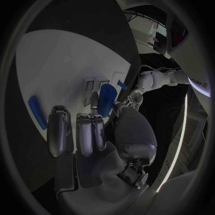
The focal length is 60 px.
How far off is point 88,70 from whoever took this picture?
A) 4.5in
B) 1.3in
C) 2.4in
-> A
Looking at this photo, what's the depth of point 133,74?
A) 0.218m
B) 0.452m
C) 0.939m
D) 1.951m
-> B
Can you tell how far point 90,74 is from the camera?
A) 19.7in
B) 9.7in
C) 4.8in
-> C
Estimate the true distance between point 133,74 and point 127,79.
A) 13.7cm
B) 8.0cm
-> A
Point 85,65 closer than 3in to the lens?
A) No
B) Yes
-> A
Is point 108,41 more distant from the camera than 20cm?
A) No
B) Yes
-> A
